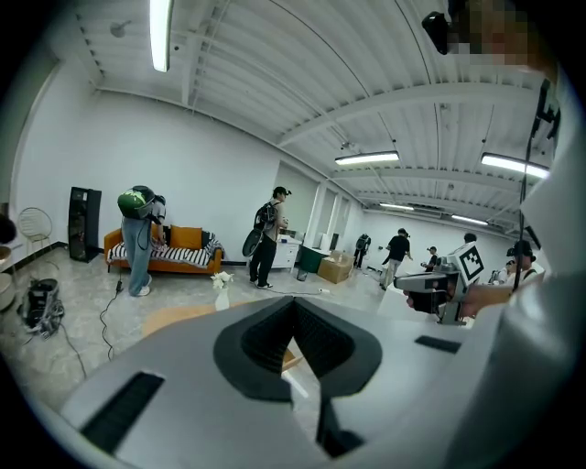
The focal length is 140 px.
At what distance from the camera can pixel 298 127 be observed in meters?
2.064

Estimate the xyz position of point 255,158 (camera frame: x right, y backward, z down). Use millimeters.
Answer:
(-765, -2525, -1417)

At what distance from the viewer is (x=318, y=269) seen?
3.429m

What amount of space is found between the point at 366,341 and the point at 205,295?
80.25 inches

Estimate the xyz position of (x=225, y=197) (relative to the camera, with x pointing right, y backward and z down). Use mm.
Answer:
(-1234, -2334, -591)

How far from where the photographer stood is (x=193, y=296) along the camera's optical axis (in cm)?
140.3

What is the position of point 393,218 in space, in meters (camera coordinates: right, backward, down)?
(3.931, -4.722, -0.443)

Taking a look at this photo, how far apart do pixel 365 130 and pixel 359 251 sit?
14.129ft

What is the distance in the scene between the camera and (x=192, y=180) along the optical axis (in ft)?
6.251

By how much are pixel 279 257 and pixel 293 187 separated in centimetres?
177.2

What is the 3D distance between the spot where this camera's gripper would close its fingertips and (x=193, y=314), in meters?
1.035

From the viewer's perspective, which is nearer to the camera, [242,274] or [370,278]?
[242,274]

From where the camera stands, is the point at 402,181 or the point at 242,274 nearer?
the point at 242,274

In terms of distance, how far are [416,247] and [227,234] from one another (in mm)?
5906

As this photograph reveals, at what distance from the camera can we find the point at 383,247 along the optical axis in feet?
16.031

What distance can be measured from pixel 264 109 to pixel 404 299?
11.915 feet

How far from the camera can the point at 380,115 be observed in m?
1.321

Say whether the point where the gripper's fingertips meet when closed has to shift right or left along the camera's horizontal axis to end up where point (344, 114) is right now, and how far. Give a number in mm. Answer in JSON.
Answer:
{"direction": "right", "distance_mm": 638}

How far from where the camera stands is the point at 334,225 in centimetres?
483.9

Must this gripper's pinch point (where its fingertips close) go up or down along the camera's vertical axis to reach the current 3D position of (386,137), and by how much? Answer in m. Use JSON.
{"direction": "up", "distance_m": 1.510}

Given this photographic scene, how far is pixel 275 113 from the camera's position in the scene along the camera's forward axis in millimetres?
1834

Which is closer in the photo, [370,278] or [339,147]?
[339,147]

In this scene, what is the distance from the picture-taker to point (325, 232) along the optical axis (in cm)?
468.8

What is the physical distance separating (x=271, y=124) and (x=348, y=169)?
224.5 cm

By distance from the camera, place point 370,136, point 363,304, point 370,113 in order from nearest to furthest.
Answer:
point 370,113
point 370,136
point 363,304

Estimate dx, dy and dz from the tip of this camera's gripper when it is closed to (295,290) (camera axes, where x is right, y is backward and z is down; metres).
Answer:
(0.027, -2.225, 1.040)

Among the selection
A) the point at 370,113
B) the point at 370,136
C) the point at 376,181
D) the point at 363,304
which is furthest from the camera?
the point at 376,181
